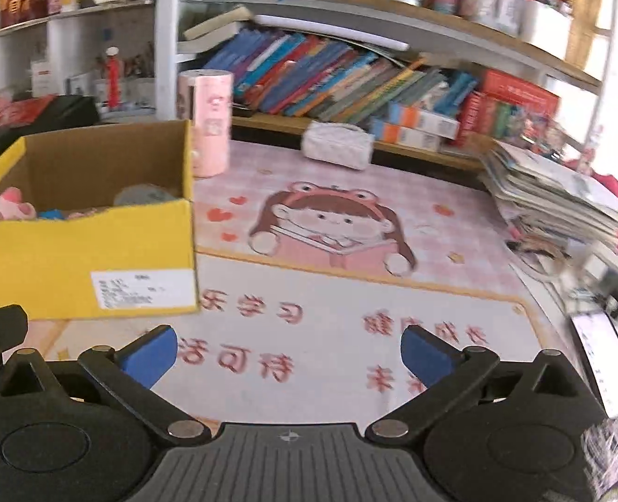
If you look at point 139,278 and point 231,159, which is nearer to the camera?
point 139,278

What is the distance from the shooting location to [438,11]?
1.716 feet

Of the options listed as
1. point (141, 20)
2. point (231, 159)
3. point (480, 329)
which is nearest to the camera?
point (480, 329)

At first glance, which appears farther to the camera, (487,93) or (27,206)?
(487,93)

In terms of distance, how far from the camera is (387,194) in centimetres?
56.1

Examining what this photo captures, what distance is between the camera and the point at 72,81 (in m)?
0.73

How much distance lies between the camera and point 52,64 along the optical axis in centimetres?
65.9

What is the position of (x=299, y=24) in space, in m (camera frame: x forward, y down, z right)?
(0.583, -0.446, -0.012)

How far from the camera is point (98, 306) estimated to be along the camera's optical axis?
0.864 ft

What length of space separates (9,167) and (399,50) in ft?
2.38

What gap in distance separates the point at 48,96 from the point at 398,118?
87.1 centimetres

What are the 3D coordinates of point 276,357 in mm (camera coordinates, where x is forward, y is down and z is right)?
(280, 89, -26)

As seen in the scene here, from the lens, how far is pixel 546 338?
0.33 metres

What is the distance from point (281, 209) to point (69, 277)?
296 millimetres

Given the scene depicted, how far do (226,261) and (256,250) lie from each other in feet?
0.13

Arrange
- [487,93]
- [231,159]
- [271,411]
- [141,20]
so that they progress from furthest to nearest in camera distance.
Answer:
[141,20]
[487,93]
[231,159]
[271,411]

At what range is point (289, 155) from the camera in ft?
2.09

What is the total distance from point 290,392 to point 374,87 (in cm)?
63.1

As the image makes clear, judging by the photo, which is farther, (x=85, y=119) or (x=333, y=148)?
(x=85, y=119)

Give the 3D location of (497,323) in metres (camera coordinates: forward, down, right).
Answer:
(0.348, 0.082, 0.215)

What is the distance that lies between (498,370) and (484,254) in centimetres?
43.3

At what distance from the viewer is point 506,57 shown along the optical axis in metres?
0.71

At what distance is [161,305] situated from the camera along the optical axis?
11.17 inches
